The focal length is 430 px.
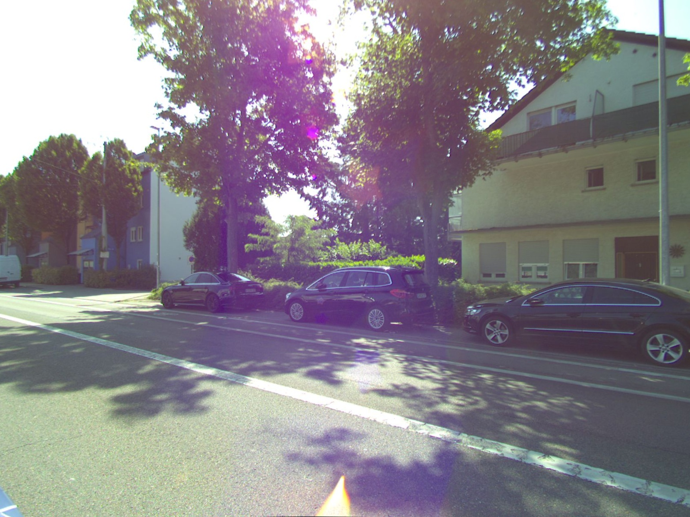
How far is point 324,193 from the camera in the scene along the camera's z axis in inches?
1481

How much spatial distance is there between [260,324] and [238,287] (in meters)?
2.99

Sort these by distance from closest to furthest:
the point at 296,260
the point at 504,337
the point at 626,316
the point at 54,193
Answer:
1. the point at 626,316
2. the point at 504,337
3. the point at 296,260
4. the point at 54,193

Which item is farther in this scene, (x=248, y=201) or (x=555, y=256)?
(x=248, y=201)

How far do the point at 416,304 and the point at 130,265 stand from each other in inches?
1255

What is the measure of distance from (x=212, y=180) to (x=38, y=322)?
380 inches

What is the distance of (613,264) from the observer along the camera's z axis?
16.8 meters

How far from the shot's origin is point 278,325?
12.1 metres

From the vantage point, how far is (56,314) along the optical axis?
43.5ft

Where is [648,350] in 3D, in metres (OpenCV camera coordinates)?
(5.08, 1.51, 7.63)

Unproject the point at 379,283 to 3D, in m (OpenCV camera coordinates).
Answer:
(0.86, 0.62, 10.99)

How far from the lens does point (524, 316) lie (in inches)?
342

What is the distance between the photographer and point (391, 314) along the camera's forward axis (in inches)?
420

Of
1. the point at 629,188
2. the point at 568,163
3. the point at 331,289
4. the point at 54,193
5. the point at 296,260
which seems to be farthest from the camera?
the point at 54,193

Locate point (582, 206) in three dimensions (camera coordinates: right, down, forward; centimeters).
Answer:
(925, -197, 1755)

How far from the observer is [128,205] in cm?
3068

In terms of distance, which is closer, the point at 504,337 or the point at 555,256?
the point at 504,337

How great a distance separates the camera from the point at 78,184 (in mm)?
36493

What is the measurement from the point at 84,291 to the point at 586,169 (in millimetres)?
30776

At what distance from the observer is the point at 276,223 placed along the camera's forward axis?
24.0 meters

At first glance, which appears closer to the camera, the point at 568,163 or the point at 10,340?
the point at 10,340

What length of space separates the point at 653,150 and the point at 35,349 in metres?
19.2

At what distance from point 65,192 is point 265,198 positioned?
89.1 feet
